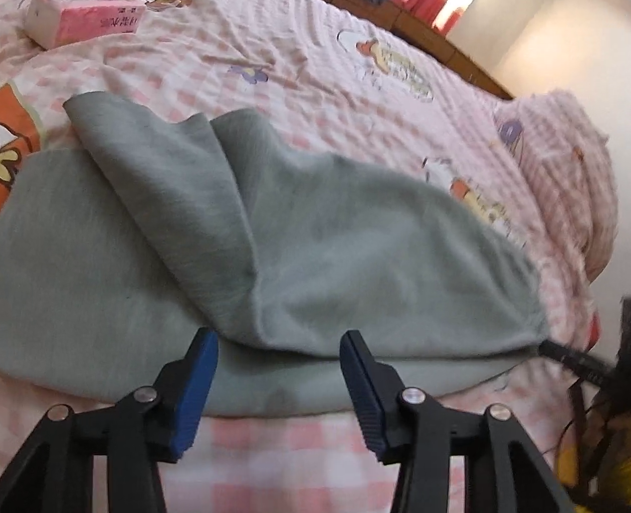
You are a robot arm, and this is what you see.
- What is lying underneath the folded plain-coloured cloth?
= The folded cloth is on top of a pink and white checked bedspread.
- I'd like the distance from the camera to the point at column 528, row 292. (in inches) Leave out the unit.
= 14.6
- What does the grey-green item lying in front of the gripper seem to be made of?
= Soft woven fabric
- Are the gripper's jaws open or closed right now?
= The gripper is open, with a wide gap between its two jaws.
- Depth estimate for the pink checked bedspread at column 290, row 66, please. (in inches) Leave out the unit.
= 15.4
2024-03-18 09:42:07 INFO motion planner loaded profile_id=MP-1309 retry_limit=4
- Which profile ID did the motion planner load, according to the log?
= MP-1309
